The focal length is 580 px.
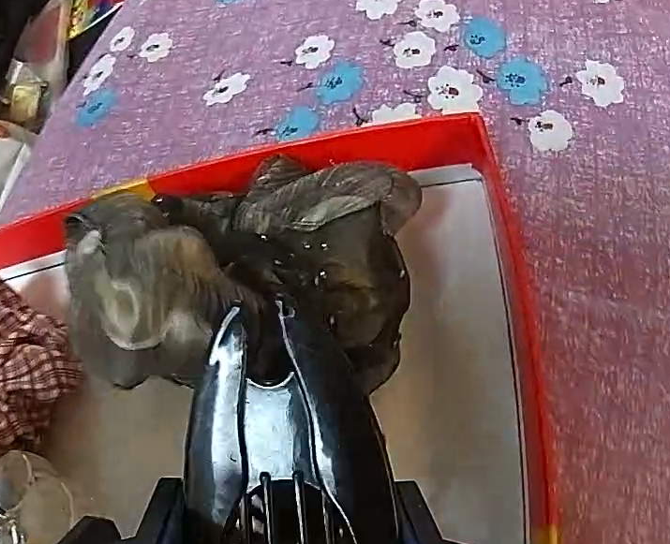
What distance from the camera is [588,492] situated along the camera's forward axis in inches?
5.18

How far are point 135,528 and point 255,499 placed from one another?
91 millimetres

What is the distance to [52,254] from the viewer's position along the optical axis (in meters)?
0.218

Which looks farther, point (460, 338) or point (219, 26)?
point (219, 26)

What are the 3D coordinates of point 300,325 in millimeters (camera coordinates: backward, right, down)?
(-108, -7, 10)

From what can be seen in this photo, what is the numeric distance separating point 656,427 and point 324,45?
0.635 ft

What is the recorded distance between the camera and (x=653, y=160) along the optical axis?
0.164 m

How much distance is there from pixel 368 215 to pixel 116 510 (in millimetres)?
122

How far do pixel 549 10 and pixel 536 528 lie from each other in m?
0.189

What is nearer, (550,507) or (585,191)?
(550,507)

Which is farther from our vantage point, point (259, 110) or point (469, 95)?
point (259, 110)

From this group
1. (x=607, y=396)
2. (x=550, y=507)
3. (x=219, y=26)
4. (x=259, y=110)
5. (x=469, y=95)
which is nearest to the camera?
(x=550, y=507)

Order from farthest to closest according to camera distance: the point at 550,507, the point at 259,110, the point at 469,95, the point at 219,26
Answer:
the point at 219,26
the point at 259,110
the point at 469,95
the point at 550,507

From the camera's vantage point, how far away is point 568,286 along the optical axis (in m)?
0.158

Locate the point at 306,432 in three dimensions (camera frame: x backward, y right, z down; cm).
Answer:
(-9.8, -0.5, 2.8)

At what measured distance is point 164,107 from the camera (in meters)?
0.256

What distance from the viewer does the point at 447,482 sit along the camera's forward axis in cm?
14.1

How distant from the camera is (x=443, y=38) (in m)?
0.215

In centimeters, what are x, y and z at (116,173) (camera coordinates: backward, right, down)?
(-24.5, -9.7, -4.6)

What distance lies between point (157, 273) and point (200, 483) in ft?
0.160

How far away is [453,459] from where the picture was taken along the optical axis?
14.4cm

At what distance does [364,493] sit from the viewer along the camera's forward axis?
93 millimetres

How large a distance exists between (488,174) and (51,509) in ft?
0.543
